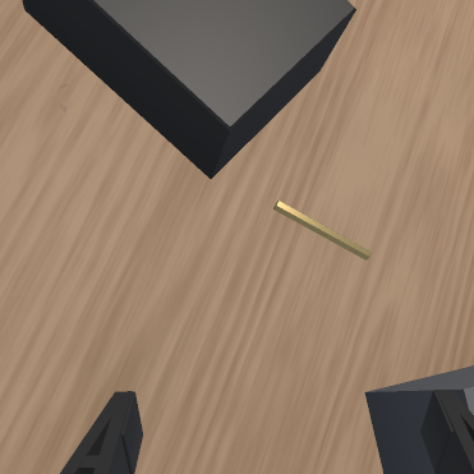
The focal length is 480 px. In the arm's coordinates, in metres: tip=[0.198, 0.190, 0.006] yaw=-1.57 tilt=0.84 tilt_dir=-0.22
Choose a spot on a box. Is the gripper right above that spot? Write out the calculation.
Box: at (199, 59)
Going straight down, the gripper lands at: (243, 409)
Gap right in the image ≈ -0.025 m
Gap up in the image ≈ 0.113 m
Image right, in the arm's axes = (cos(yaw), sin(yaw)) = (cos(-1.57), sin(-1.57)) = (0.001, -1.000)
Image up, in the arm's axes = (-sin(yaw), cos(yaw)) = (1.000, 0.001)
Move = gap right × image right + gap up × image up = -0.025 × (0.001, -1.000) + 0.113 × (1.000, 0.001) = (0.113, 0.025) m
New position = tip + move = (0.198, 0.190) + (0.113, 0.025) = (0.311, 0.215) m
Distance to move = √(0.113² + 0.025²) = 0.116 m
Lined up (within 0.02 m)? 0.116 ≥ 0.02, so no
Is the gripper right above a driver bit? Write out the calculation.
Driver bit: at (322, 230)
Going straight down, the gripper lands at: (243, 409)
Gap right in the image ≈ 0.032 m
Gap up in the image ≈ 0.072 m
Image right, in the arm's axes = (cos(yaw), sin(yaw)) = (cos(-1.57), sin(-1.57)) = (0.001, -1.000)
Image up, in the arm's axes = (-sin(yaw), cos(yaw)) = (1.000, 0.001)
Move = gap right × image right + gap up × image up = 0.032 × (0.001, -1.000) + 0.072 × (1.000, 0.001) = (0.072, -0.032) m
New position = tip + move = (0.198, 0.190) + (0.072, -0.032) = (0.270, 0.158) m
Distance to move = √(0.072² + (-0.032)²) = 0.079 m
Lined up (within 0.02 m)? 0.079 ≥ 0.02, so no
